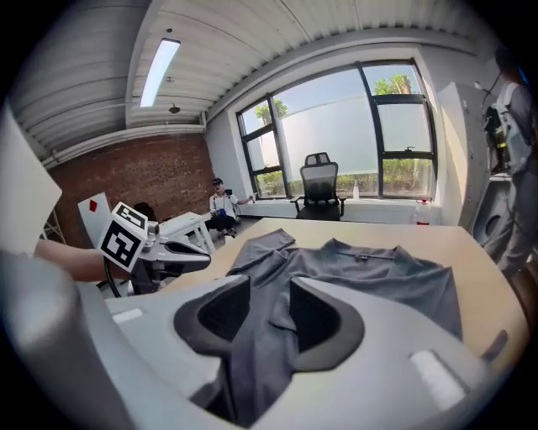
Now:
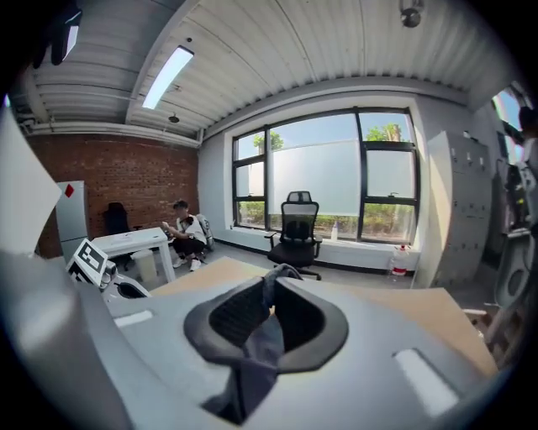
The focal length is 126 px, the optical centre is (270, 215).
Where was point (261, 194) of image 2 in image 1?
[277, 163]
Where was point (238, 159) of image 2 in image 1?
[246, 133]
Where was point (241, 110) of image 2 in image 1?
[239, 84]
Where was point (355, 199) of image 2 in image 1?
[372, 156]
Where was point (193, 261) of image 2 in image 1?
[226, 237]
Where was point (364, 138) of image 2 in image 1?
[372, 93]
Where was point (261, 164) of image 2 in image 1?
[271, 133]
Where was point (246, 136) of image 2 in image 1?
[249, 109]
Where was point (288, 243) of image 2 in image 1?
[313, 207]
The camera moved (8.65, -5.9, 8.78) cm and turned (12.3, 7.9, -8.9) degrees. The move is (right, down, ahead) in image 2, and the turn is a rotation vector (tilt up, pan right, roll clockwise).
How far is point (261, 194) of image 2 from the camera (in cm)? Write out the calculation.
Match in image 1: (277, 163)
Lens distortion: small
With the camera's turn undone = (277, 163) rotated by (-12.3, -7.9, 8.9) degrees = (265, 193)
Shift in x = 265 - 261 = 4 px, too small to triangulate
Depth: about 258.9 cm
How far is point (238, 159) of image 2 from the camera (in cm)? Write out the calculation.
Match in image 1: (246, 133)
Lens distortion: too large to triangulate
Depth: about 280.1 cm
